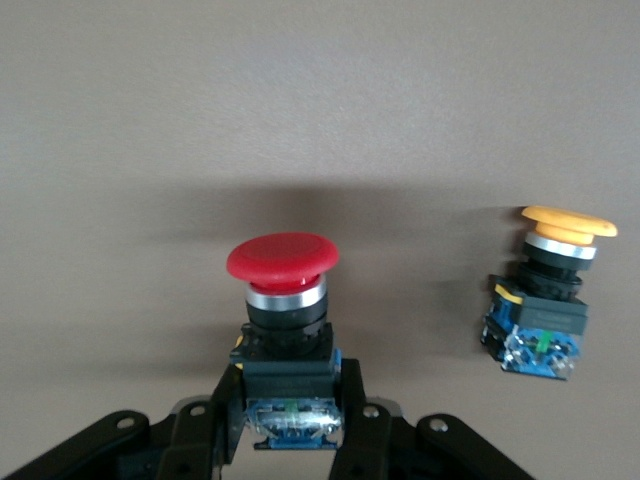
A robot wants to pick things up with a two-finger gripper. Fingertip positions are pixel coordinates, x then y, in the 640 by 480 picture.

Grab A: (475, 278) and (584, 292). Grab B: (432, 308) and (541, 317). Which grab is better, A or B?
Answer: A

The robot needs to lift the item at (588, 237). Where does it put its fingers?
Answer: [[474, 278], [584, 293]]

